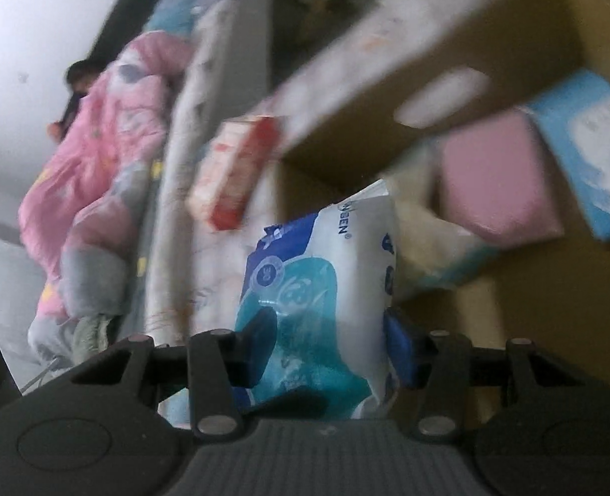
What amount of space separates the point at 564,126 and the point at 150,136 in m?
0.985

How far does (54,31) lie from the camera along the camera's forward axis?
5.107ft

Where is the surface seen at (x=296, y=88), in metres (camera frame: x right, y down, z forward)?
(-0.016, -0.255, 0.563)

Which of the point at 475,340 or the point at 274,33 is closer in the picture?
the point at 475,340

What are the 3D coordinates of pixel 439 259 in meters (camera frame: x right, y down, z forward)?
(0.101, 0.009, 0.269)

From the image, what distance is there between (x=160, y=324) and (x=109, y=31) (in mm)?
1834

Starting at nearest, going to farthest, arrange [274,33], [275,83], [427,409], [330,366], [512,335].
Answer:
1. [427,409]
2. [330,366]
3. [512,335]
4. [275,83]
5. [274,33]

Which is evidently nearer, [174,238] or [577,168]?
[577,168]

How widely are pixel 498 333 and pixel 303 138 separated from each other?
0.712 ft

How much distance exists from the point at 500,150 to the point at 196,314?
50.8cm

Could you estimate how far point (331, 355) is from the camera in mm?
128

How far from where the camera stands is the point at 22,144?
235.1 cm

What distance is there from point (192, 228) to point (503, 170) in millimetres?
570

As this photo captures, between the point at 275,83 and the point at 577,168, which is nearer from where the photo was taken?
the point at 577,168

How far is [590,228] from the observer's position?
20.7 cm

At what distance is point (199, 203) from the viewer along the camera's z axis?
58.1 centimetres

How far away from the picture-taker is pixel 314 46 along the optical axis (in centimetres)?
124.7

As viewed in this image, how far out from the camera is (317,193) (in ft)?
1.077

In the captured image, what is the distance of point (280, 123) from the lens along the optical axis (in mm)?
566

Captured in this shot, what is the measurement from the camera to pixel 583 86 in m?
0.209

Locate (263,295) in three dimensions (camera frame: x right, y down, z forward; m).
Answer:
(-0.018, 0.020, 0.157)

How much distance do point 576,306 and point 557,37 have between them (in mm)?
196

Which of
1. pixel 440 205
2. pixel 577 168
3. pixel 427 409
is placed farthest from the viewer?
pixel 440 205
